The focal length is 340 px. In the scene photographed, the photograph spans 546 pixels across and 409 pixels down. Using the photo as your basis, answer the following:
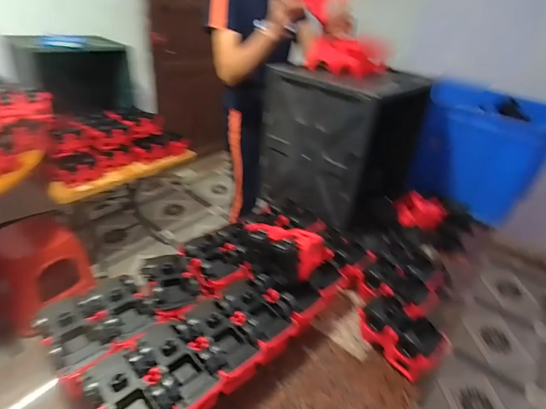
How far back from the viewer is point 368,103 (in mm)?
797

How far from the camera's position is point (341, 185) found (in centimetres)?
90.7

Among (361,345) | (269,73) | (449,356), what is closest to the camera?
(361,345)

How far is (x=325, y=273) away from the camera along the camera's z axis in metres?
0.741

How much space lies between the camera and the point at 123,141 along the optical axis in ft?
4.540

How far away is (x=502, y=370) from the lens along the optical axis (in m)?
1.394

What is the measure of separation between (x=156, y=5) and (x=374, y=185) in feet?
6.931

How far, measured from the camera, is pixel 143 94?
222.3 centimetres

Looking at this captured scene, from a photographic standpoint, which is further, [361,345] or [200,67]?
[200,67]

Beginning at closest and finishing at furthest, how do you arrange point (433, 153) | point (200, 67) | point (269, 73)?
point (269, 73) → point (433, 153) → point (200, 67)

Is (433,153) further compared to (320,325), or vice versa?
(433,153)

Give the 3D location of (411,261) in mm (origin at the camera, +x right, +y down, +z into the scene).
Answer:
(331, 136, 799)

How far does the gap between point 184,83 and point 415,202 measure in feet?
7.015

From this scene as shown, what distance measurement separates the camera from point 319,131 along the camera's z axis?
3.109 ft

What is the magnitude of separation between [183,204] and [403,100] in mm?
1741

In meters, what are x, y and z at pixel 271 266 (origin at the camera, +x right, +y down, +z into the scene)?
(-0.004, 0.127, 0.686)

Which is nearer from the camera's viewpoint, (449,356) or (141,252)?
(449,356)

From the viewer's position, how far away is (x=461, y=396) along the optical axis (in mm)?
1319

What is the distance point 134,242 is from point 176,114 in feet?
4.017

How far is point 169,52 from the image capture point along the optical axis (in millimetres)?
2479

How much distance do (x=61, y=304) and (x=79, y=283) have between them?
3.523ft

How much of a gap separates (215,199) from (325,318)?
5.669 feet

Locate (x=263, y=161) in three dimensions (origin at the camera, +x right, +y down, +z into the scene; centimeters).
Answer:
(-3.2, -14.0, 109.7)
